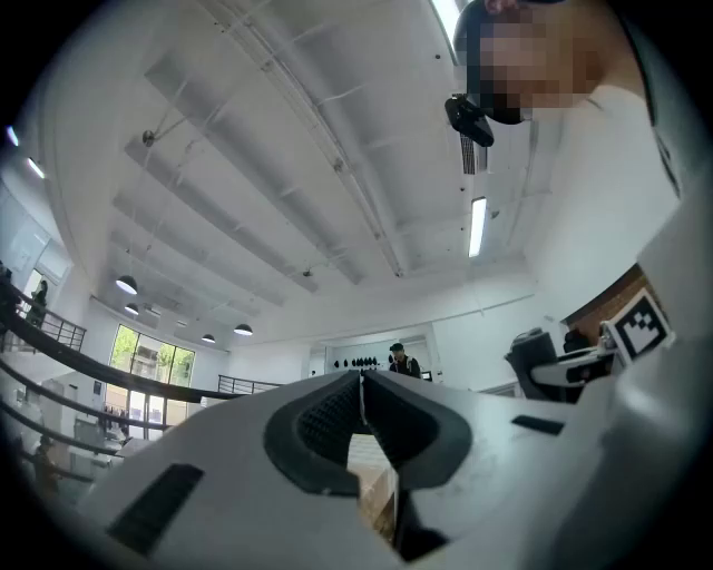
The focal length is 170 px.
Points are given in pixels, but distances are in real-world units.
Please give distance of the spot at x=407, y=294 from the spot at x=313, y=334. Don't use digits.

two hundred fifty-nine centimetres

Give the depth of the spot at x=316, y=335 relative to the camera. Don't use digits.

four hundred twenty-one centimetres

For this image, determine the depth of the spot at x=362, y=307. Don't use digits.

four hundred four centimetres

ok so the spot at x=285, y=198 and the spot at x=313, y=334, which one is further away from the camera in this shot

the spot at x=313, y=334

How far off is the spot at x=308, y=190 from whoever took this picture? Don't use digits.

two hundred thirty-one centimetres

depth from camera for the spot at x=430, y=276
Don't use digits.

three hundred sixty-seven centimetres

